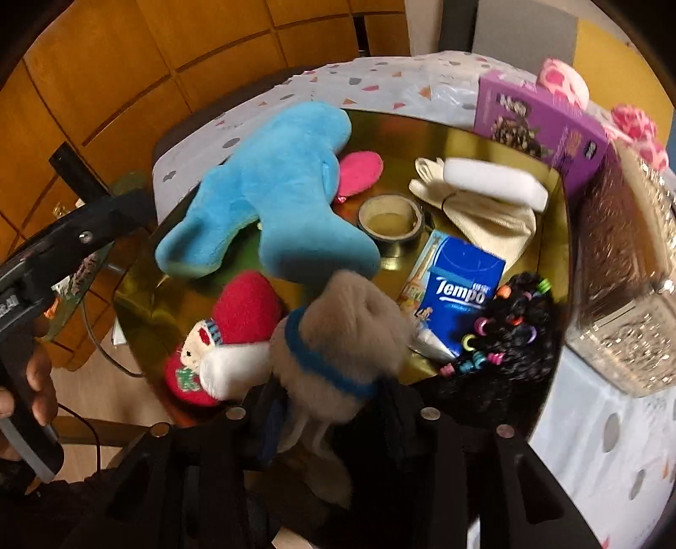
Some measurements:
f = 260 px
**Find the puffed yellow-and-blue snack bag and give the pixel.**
not in frame

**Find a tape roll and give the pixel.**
(390, 220)

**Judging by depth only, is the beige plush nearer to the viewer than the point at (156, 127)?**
yes

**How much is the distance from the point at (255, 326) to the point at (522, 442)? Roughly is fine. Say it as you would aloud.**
fourteen centimetres

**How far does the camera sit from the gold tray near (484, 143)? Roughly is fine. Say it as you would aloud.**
sixteen centimetres

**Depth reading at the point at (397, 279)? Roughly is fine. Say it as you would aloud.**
seventeen centimetres

